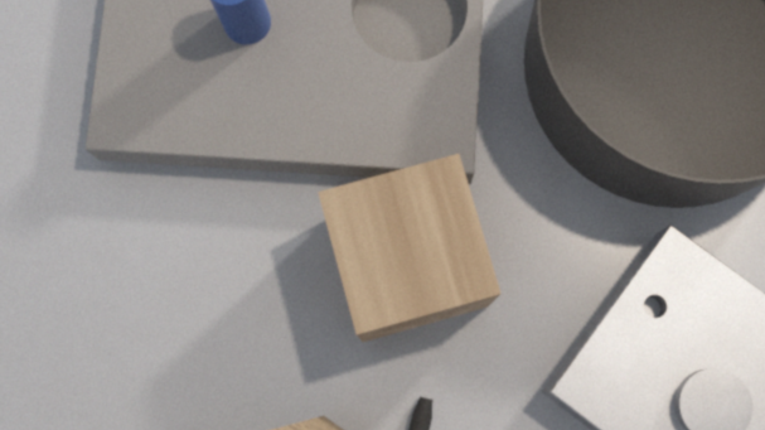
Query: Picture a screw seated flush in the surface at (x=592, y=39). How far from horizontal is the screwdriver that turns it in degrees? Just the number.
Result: 90
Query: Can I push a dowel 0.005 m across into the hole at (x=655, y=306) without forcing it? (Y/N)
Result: Y.
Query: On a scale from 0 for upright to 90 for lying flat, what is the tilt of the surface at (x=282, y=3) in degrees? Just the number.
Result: 90
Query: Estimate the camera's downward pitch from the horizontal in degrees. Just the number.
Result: 80
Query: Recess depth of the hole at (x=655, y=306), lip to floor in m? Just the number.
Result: 0.010
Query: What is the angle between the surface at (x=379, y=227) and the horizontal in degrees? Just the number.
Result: 0
